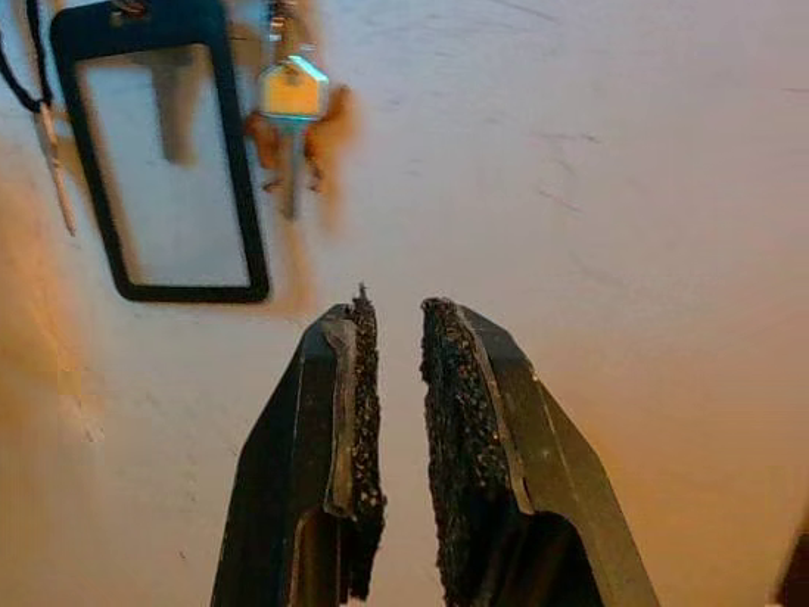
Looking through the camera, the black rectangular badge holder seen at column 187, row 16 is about 185 mm away.
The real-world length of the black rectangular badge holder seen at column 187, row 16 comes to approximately 101 mm.
